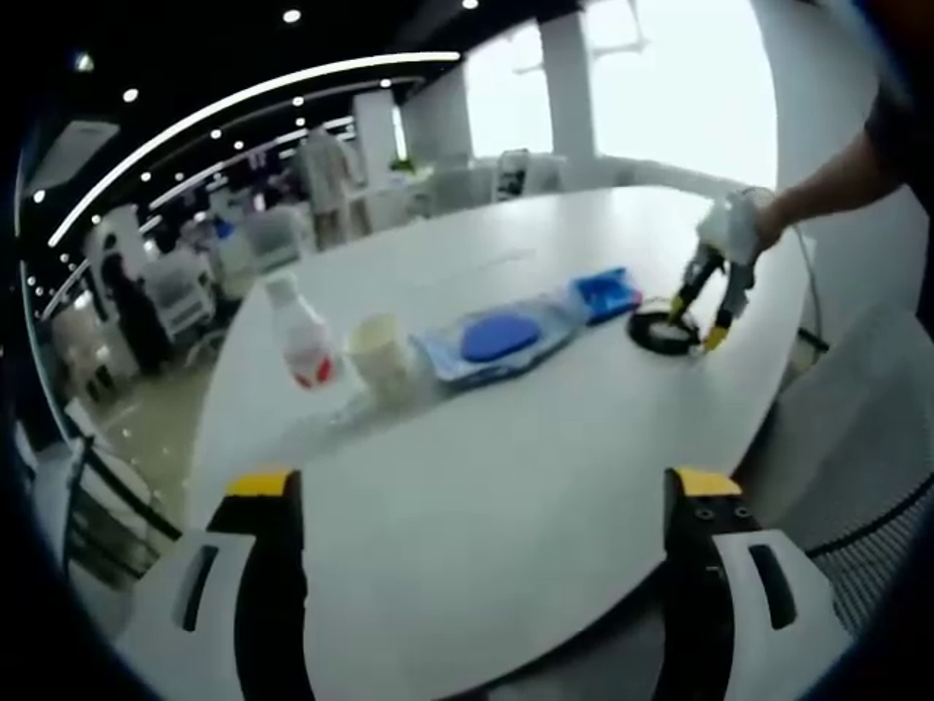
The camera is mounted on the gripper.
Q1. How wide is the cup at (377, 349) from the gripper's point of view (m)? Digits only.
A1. 0.059

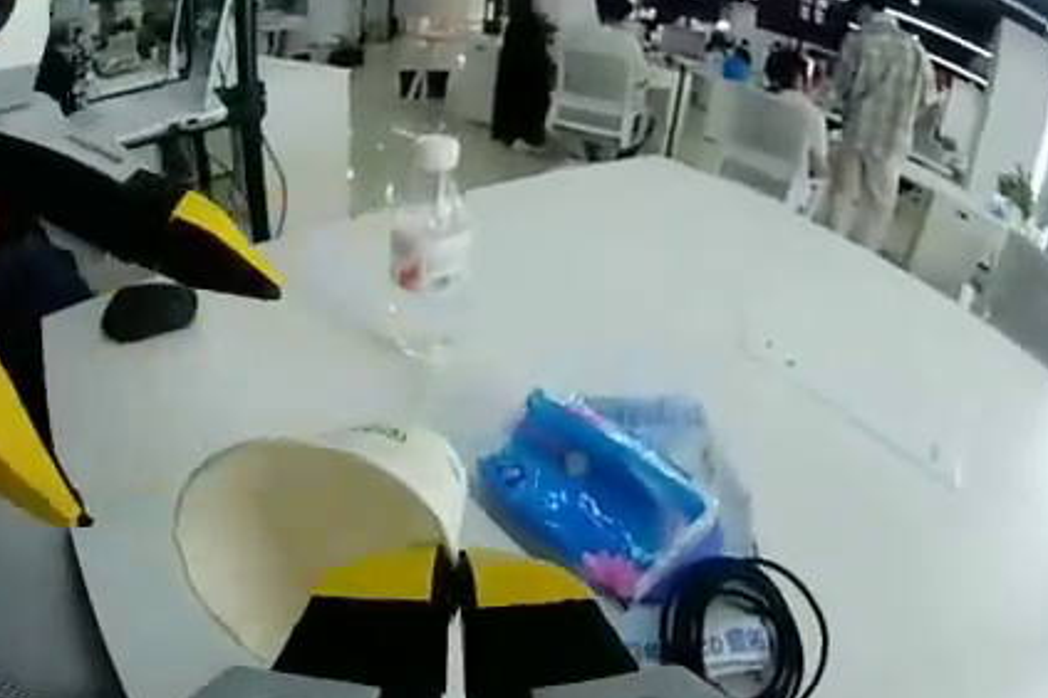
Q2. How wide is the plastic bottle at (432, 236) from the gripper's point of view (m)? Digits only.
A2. 0.058

